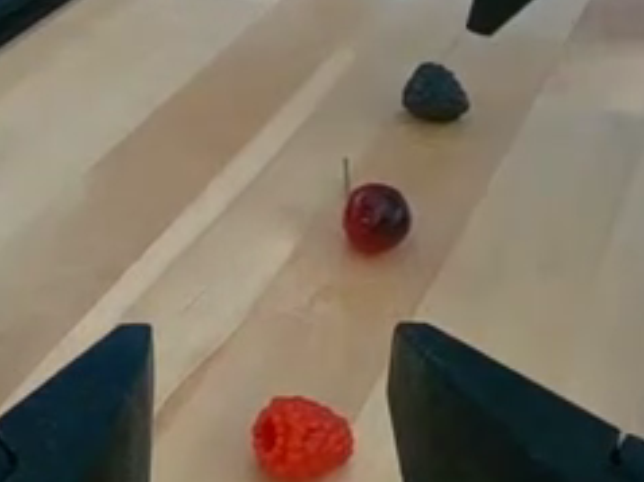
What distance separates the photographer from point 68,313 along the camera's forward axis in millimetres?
277

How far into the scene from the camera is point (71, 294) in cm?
28.3

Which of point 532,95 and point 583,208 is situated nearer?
point 583,208

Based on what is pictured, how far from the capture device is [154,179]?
0.331 metres

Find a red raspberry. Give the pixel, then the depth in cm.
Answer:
[303,437], 23.3 cm

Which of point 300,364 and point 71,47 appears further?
point 71,47

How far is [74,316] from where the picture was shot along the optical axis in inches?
10.87

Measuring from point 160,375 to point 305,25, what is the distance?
0.738 feet

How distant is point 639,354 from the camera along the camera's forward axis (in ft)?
0.922

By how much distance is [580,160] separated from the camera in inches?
14.04

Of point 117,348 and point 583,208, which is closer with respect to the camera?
point 117,348

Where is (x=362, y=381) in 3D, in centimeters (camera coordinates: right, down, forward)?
(1.1, 4.2, 26.5)

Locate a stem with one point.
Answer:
(348, 176)

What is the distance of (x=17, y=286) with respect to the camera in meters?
0.284

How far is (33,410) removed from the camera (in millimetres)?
78

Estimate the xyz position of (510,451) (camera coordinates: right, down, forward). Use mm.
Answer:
(15, 18, 77)

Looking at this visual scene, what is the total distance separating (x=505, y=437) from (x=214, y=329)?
0.204 meters

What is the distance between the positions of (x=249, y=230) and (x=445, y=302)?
0.238 feet

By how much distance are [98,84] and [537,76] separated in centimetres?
19.5
